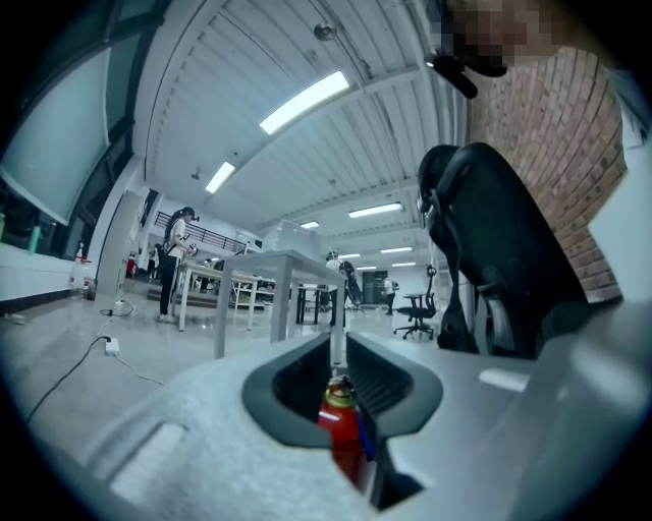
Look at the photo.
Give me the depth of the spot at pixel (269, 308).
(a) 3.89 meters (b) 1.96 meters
(a) 3.89 meters

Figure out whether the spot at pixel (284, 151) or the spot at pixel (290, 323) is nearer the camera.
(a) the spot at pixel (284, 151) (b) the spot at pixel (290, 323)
(b) the spot at pixel (290, 323)

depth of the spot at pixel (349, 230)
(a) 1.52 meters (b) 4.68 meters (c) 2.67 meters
(b) 4.68 meters

